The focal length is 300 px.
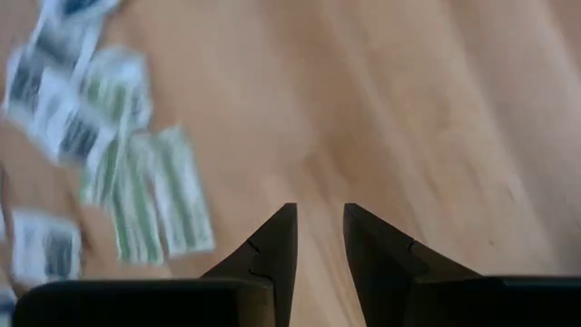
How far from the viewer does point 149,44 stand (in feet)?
0.613

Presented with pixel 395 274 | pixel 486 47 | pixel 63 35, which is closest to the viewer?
pixel 395 274

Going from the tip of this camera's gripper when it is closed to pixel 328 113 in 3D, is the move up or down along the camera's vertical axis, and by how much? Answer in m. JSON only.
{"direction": "up", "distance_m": 0.048}

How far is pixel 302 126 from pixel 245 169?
0.045m

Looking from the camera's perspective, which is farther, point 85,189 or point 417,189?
point 85,189

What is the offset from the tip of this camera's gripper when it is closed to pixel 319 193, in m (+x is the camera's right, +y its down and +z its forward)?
(0.003, -0.001, 0.070)

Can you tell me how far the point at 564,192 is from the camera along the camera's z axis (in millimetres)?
158

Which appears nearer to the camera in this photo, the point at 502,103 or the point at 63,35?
the point at 502,103

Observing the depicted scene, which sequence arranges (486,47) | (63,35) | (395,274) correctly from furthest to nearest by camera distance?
1. (63,35)
2. (486,47)
3. (395,274)

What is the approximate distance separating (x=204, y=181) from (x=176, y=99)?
55 millimetres

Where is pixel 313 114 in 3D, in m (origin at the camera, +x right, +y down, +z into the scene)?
(0.010, -0.029, 0.175)

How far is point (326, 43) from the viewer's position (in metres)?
0.170

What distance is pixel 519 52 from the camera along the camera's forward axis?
15.4 cm

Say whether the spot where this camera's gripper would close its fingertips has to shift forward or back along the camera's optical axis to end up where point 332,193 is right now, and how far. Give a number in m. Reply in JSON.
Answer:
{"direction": "forward", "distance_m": 0.069}

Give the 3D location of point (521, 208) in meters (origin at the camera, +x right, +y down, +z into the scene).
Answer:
(0.125, 0.024, 0.162)

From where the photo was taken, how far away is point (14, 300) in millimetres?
224

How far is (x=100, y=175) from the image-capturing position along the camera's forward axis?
0.198 meters

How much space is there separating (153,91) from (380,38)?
0.144 meters

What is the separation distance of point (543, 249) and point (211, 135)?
203 millimetres

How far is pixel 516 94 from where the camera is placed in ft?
0.514

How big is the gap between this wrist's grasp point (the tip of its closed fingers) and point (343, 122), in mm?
79

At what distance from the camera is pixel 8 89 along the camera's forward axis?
0.205m

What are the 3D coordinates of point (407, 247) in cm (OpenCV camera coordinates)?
(2.7, 2.0, 7.1)

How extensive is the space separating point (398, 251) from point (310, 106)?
121mm

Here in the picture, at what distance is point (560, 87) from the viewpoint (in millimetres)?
153

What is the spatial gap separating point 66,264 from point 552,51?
0.333 m
